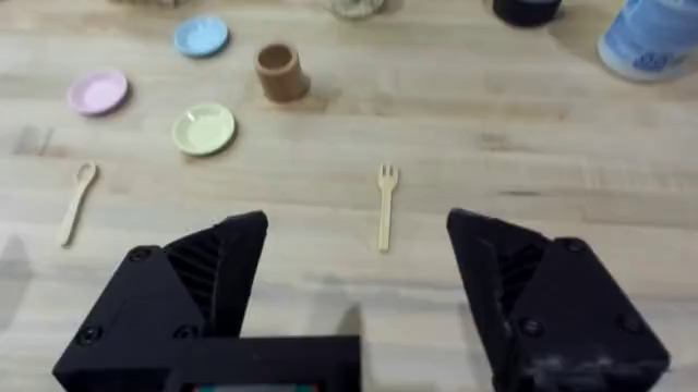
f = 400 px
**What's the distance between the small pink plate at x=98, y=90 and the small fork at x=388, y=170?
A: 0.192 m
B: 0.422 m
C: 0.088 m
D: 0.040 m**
B

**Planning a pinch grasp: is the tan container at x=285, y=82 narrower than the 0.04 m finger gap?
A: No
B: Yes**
A

